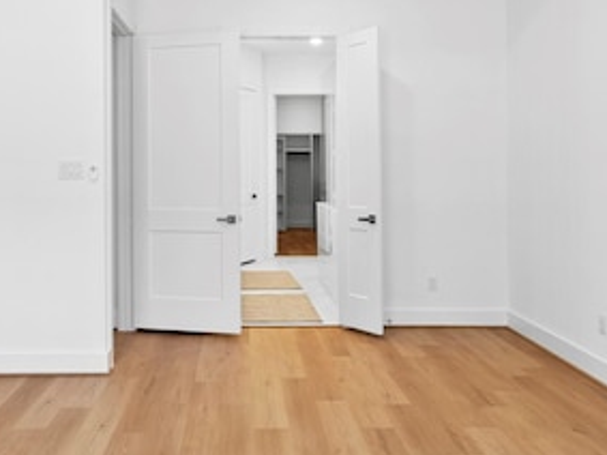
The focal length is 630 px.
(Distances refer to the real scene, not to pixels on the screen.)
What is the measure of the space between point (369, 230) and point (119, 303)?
6.62 feet

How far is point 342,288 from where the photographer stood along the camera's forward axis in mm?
5136

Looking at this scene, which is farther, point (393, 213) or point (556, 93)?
point (393, 213)

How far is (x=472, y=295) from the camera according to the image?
521cm

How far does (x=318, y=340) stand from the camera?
470cm

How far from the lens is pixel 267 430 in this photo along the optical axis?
121 inches

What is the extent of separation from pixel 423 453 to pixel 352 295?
221 centimetres

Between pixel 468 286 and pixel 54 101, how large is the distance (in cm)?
343

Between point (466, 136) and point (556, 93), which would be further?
point (466, 136)

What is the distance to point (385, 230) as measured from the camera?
16.8ft

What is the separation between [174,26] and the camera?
485 cm

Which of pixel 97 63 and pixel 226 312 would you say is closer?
pixel 97 63

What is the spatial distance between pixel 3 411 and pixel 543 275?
11.7 ft

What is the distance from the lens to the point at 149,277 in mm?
4806

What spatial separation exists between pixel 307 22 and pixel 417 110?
3.71 feet

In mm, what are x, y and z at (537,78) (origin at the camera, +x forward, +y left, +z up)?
(4579, -1651, 1079)

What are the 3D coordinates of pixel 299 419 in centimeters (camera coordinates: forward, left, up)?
(322, 4, -94)

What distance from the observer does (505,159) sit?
5154mm

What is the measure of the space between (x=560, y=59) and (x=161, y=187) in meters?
2.95

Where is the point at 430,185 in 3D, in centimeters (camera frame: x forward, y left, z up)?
(514, -99, 35)

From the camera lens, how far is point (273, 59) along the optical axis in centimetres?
897
